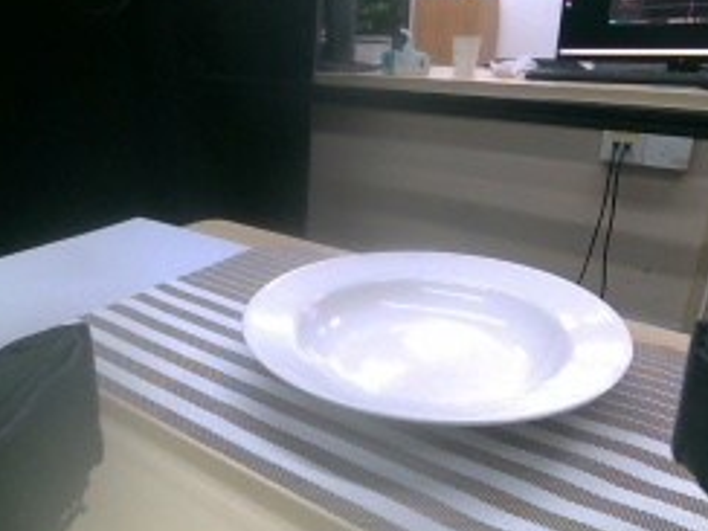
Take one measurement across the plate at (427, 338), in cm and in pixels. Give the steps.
True size ≈ 20.1 cm
Edges: (245, 339), (628, 339)
Size in the image = 628 − 245 = 383 px
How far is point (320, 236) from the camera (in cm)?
186.5
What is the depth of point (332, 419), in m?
0.322
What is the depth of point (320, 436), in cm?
31.1
